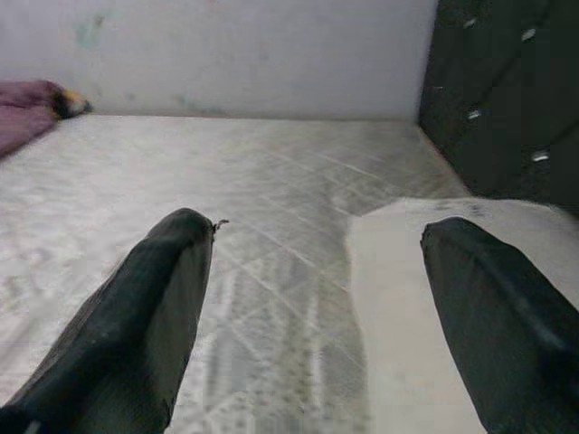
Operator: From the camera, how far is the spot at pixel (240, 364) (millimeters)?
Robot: 497mm
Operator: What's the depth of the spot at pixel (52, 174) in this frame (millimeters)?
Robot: 953mm
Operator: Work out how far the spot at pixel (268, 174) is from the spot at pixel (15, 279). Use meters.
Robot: 0.568m
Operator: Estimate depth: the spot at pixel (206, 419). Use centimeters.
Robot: 43.4cm
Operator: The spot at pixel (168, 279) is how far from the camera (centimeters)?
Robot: 6.8cm
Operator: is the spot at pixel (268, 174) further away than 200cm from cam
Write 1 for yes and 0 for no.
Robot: 0
